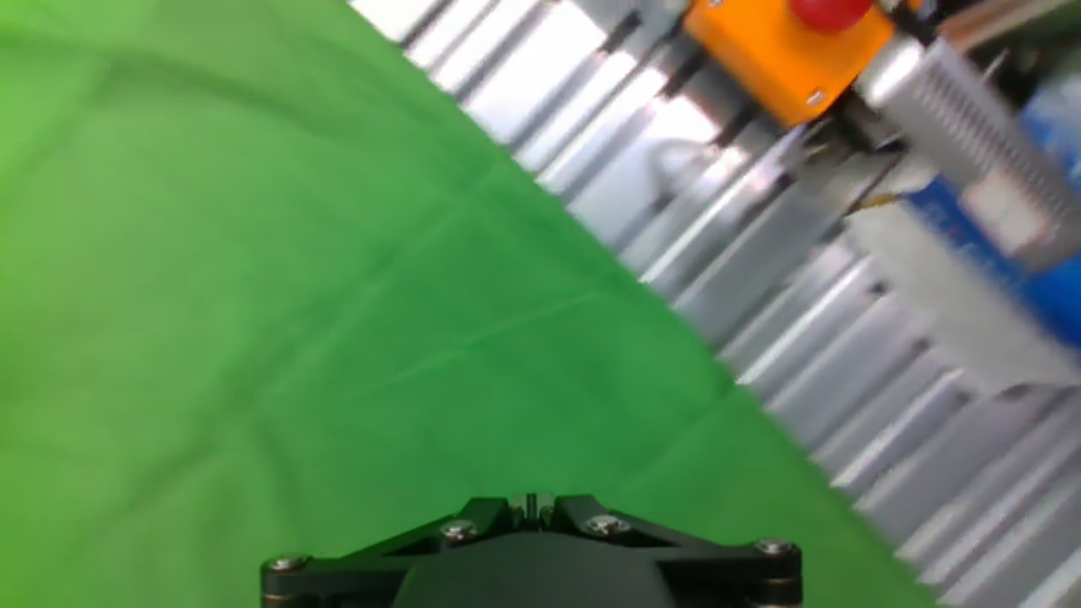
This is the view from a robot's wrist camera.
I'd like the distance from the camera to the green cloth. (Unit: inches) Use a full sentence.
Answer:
Along the camera's viewing axis, the green cloth is 15.9 in out.
